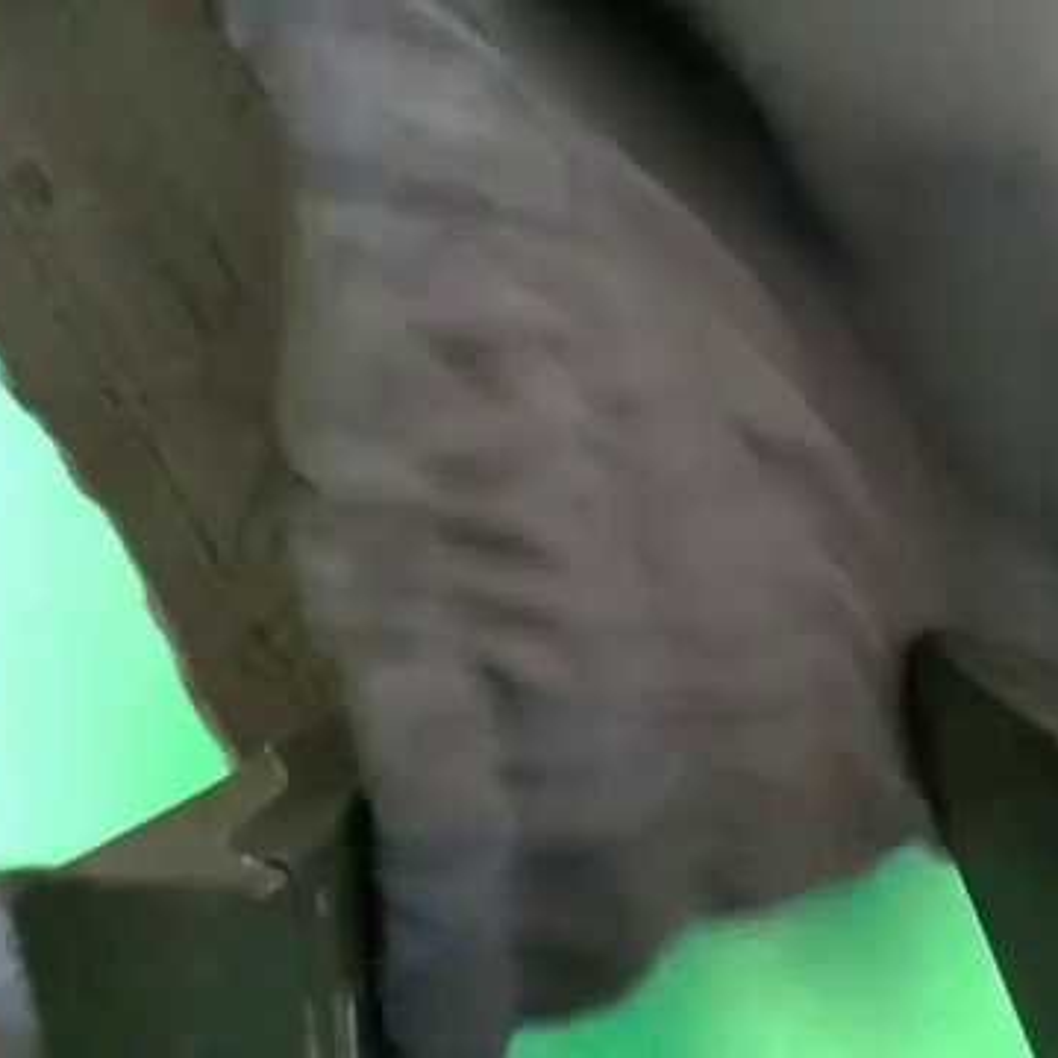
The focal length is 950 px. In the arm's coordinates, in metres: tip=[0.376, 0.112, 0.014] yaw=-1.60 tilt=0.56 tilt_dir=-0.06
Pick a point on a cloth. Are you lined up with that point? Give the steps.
Cloth: pixel (618, 589)
Spot straight below the gripper: (703, 690)
Error right in the image ≈ -0.010 m
Error up in the image ≈ 0.009 m
Image right, in the arm's axes = (cos(yaw), sin(yaw)) = (cos(-1.60), sin(-1.60)) = (-0.029, -1.000)
Image up, in the arm's axes = (-sin(yaw), cos(yaw)) = (1.000, -0.029)
Move = error right × image right + error up × image up = -0.010 × (-0.029, -1.000) + 0.009 × (1.000, -0.029) = (0.009, 0.010) m
Goal = tip + move = (0.376, 0.112) + (0.009, 0.010) = (0.385, 0.122) m
Distance to move = √(0.009² + 0.010²) = 0.013 m
Lined up (within 0.02 m)? 0.013 < 0.02, so yes
